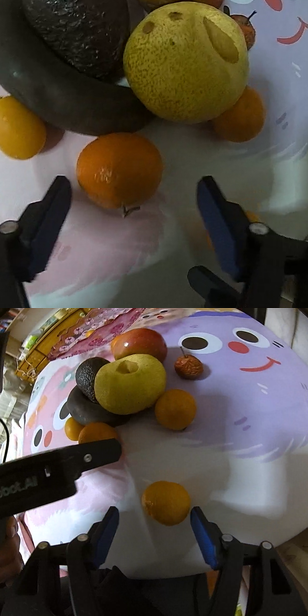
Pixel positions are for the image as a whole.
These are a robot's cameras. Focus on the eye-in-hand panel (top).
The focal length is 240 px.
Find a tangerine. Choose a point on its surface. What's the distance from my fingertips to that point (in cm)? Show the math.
Where the fingertips would meet: pixel (131, 182), depth: about 13.1 cm
Tangerine: pixel (119, 169), depth: about 11.0 cm
Forward = object depth - fingertip depth = 11.0 - 13.1 = -2.1 cm
Right of the fingertips: about -0.6 cm
Down from the fingertips: about -1.2 cm
Distance = sqrt(forward^2 + right^2 + down^2) = sqrt((-2.1)^2 + (-0.6)^2 + (-1.2)^2) = 2.5 cm
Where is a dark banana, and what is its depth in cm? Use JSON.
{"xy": [40, 82], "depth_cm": 11.0}
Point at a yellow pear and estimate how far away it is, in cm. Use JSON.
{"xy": [183, 62], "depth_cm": 9.8}
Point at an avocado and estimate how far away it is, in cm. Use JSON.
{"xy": [75, 11], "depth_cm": 10.5}
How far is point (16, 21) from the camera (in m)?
0.112
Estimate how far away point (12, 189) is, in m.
0.133
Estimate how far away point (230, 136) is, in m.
0.149
